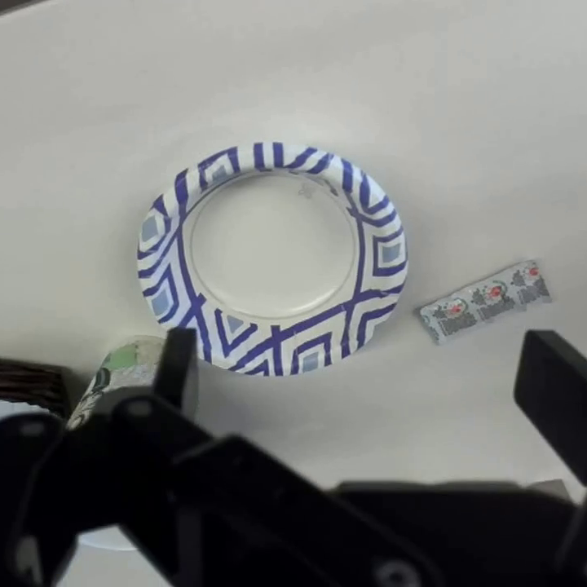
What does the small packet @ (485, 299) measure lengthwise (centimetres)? 7.6
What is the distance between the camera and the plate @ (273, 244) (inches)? 14.1
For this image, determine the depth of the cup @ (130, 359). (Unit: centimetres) 37.9
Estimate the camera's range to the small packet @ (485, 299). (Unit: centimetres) 37.0
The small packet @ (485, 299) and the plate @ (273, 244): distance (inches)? 5.4
